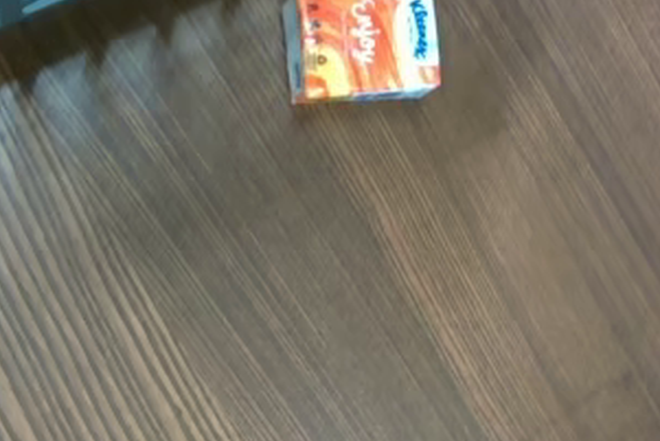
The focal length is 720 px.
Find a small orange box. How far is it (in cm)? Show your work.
Location: (360, 29)
Endpoints: (287, 46), (438, 40)
Size in pixels = √((438 - 287)² + (46 - 40)²) = 151 px
True size ≈ 7.7 cm
Depth = focal length · true size / size in pixels = 720 · 7.7 / 151 = 36.7 cm
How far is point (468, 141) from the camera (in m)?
0.39
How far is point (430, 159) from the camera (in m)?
0.39
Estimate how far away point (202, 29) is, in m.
0.36
